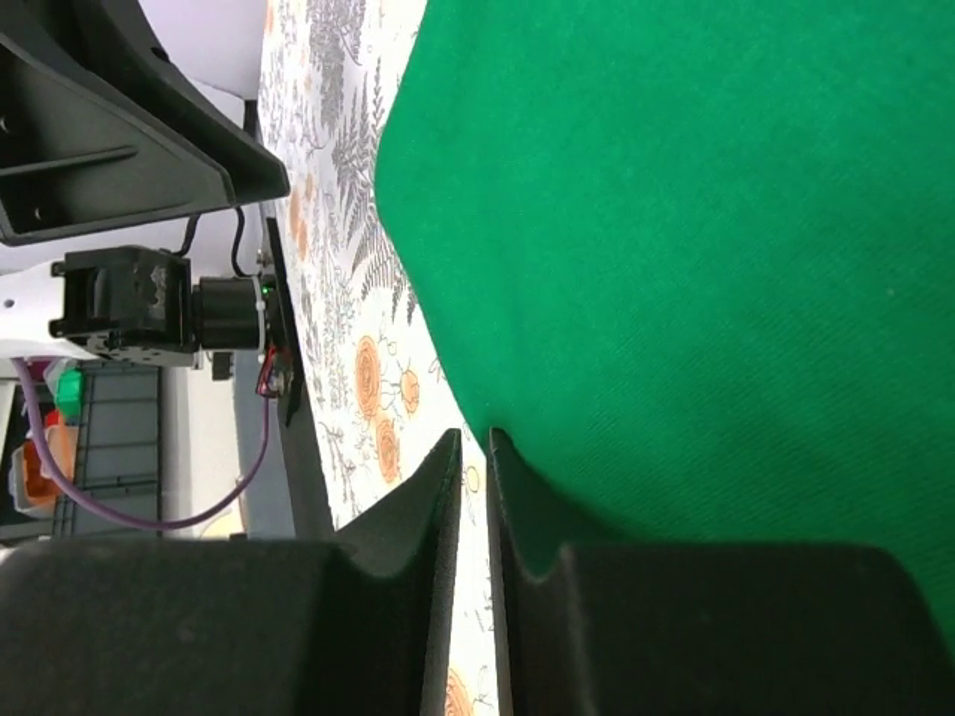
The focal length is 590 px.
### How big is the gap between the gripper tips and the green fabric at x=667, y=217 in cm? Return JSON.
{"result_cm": 7.9}

